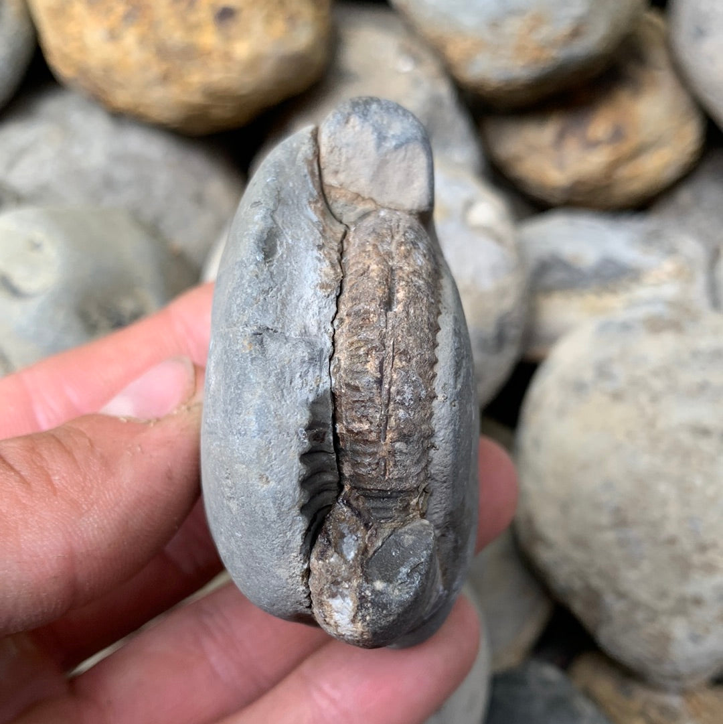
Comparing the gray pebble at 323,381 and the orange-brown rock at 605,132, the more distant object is the orange-brown rock.
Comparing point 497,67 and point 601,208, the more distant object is point 601,208.
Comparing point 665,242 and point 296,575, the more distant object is point 665,242.
